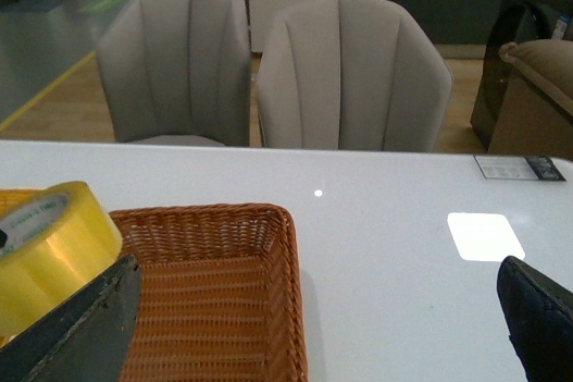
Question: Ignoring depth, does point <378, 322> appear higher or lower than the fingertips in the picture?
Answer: In the picture, point <378, 322> appears lower than the fingertips.

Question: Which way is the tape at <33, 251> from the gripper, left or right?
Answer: Going by the photo, left.

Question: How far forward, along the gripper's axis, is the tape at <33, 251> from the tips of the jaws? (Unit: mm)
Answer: Something like 116 millimetres.

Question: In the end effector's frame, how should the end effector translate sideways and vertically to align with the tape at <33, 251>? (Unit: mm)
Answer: Go 153 millimetres to the left and 96 millimetres down.

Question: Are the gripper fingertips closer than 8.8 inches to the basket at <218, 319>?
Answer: no

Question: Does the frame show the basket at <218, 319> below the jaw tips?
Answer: Yes.

